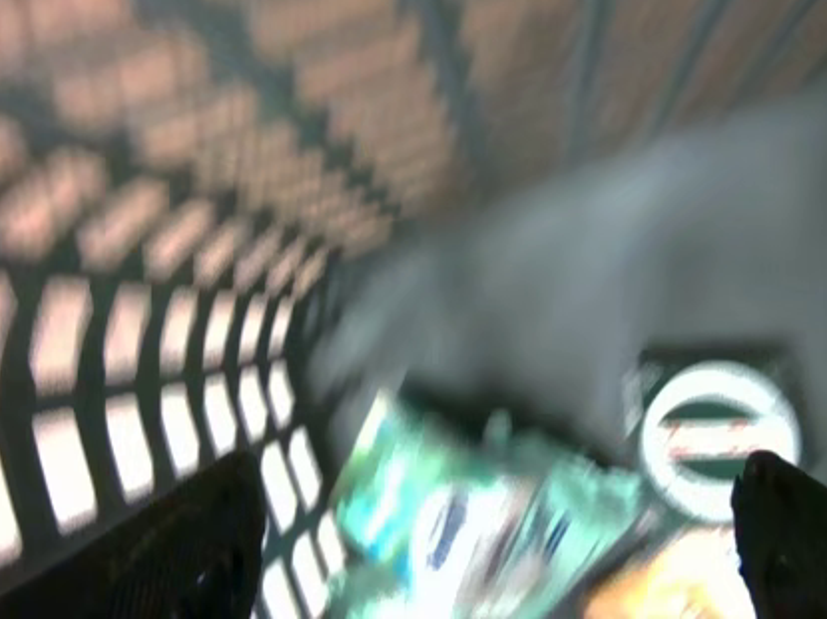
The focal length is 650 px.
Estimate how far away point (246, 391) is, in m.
0.24
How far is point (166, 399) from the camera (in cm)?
19.4
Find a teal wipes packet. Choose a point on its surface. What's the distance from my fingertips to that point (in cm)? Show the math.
Where the fingertips would meet: pixel (486, 490), depth ≈ 9.5 cm
Teal wipes packet: pixel (485, 522), depth ≈ 23.2 cm
Ahead = object depth − fingertip depth = 23.2 − 9.5 = 13.7 cm
Right of the fingertips ≈ -0.2 cm
Down from the fingertips ≈ 6.0 cm
Straight-line distance = √(ahead² + right² + down²) = √(13.7² + (-0.2)² + 6.0²) = 15.0 cm
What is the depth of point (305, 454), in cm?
27.1
